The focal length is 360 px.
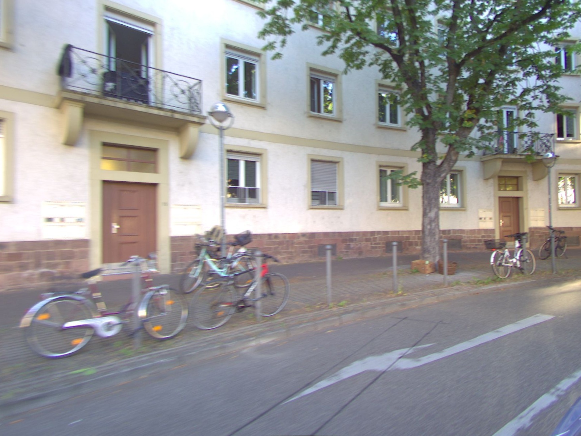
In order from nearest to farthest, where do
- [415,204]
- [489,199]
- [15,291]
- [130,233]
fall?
[15,291] < [130,233] < [415,204] < [489,199]

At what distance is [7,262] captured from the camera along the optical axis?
7.52 meters

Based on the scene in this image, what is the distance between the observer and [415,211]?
14.0 metres

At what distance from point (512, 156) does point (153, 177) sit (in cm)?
1395

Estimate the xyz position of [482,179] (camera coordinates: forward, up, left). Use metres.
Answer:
(15.08, 1.57, -8.20)

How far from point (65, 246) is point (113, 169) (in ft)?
6.49

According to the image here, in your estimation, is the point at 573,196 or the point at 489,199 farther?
the point at 573,196

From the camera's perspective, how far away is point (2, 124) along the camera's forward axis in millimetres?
7674

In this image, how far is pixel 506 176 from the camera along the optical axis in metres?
16.7

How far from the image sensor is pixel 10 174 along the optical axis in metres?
7.62

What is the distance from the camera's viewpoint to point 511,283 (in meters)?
8.13

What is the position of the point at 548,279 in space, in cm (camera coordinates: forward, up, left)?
(869, -148, -639)

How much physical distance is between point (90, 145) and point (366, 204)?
8.84 meters

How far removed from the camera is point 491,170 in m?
14.9

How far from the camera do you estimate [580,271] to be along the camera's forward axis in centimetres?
951

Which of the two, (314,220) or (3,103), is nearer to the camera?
(3,103)

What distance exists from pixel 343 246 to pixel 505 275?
206 inches

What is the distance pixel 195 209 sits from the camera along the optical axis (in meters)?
10.1

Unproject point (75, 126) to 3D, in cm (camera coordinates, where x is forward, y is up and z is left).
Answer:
(784, 187, 455)

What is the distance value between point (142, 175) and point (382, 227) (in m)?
8.47

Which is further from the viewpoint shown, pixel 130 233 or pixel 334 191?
pixel 334 191

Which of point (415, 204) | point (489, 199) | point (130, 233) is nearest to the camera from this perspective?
point (130, 233)

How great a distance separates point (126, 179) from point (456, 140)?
341 inches
